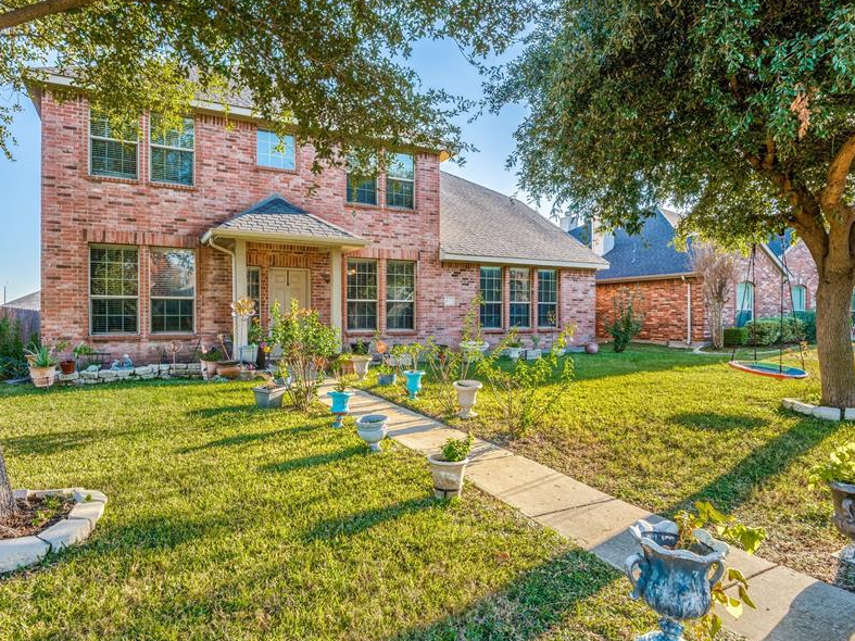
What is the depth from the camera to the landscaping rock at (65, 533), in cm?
327.5
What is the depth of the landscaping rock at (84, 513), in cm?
355.7
